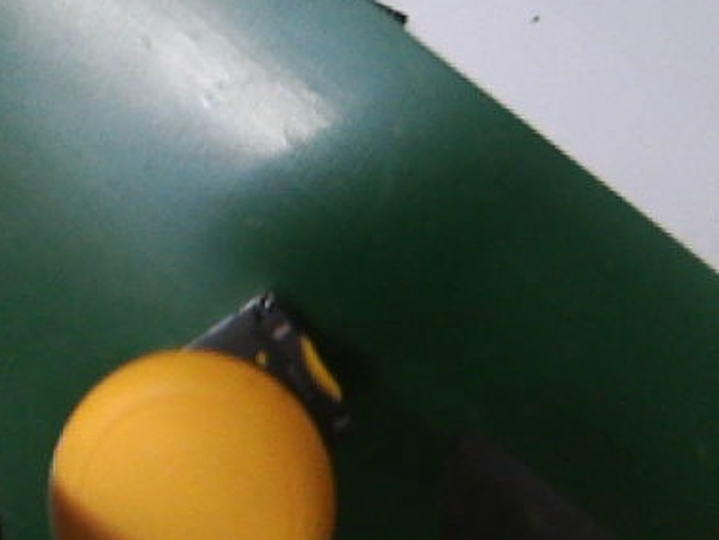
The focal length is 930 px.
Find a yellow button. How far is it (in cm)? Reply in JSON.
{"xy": [191, 477], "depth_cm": 11.4}
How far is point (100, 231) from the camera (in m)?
0.192
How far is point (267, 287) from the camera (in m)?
0.188
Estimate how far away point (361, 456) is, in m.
0.189
